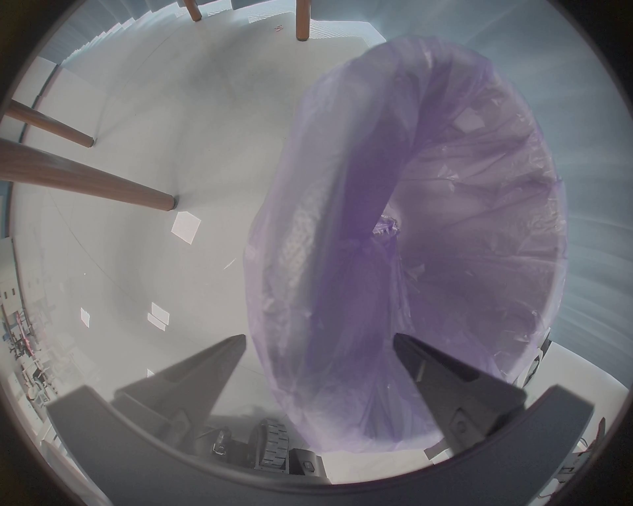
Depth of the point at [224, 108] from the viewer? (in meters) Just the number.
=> 0.208
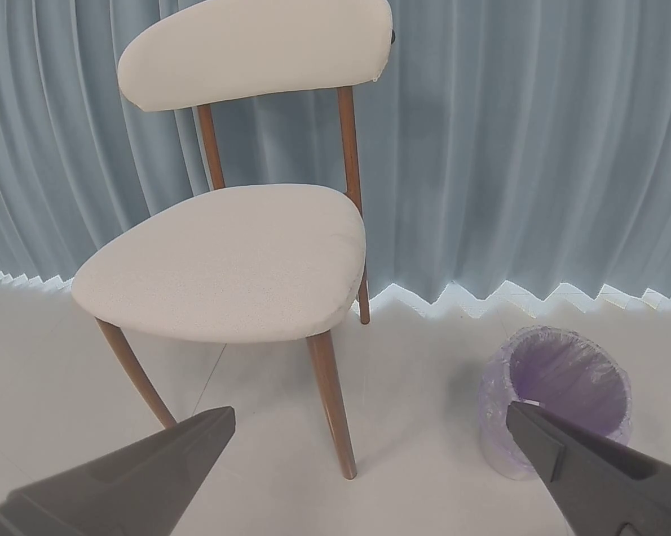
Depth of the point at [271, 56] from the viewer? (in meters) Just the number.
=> 0.391
